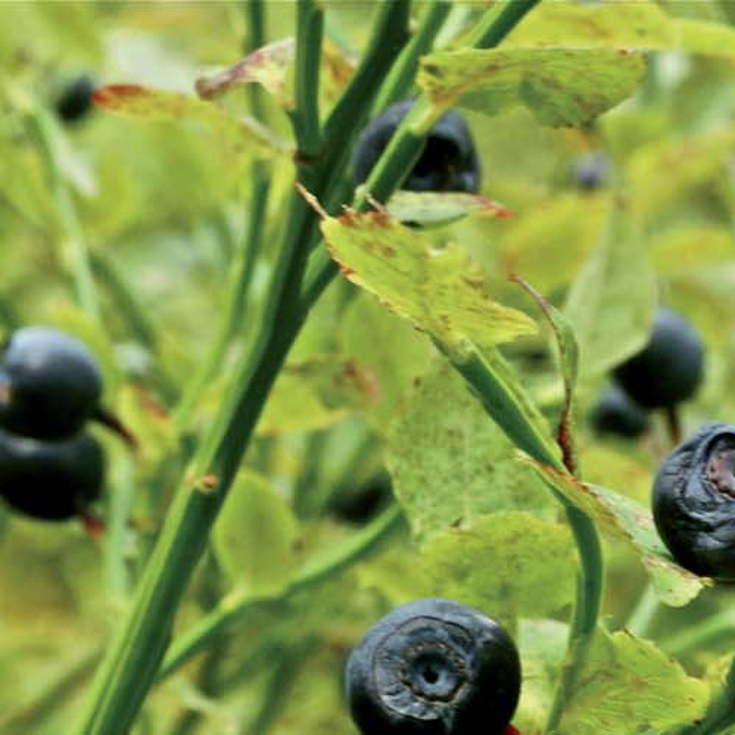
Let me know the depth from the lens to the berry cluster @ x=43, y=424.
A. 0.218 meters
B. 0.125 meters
A
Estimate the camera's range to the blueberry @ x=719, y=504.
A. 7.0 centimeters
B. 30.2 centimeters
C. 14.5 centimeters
C
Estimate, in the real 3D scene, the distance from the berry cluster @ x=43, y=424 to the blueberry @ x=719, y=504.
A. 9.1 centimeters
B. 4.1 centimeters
A
